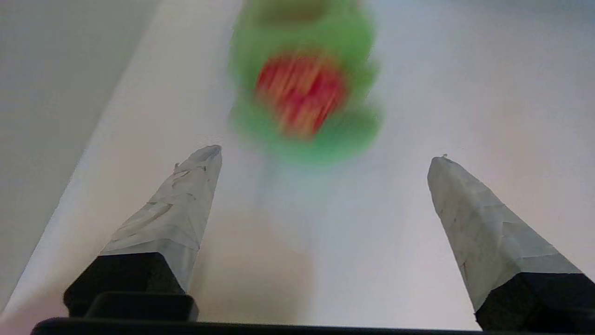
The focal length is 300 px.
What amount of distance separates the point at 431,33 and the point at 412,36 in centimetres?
2.6

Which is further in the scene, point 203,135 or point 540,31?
point 540,31

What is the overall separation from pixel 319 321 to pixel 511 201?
207mm

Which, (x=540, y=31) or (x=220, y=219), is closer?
(x=220, y=219)

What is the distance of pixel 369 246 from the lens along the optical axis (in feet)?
0.808

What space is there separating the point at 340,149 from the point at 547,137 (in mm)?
226

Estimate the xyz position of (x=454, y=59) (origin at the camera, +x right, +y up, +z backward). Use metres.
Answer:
(0.178, 0.127, -0.342)

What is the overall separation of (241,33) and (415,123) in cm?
20.2

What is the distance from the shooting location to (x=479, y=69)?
0.340 m

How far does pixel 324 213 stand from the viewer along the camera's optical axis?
253mm

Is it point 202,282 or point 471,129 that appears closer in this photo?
point 202,282

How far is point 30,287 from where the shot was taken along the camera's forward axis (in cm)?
18.9

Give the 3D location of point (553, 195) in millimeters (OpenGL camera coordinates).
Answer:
(243, -23, -285)

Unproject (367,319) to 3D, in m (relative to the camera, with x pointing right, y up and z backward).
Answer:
(0.052, -0.111, -0.226)

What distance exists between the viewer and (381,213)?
259 mm

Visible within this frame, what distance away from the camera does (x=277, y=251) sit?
237mm

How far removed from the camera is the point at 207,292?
0.730 ft

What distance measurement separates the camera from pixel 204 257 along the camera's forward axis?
230mm

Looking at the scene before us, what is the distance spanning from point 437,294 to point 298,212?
127mm

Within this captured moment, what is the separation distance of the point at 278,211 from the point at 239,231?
1.38 inches

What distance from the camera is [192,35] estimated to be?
0.315 meters
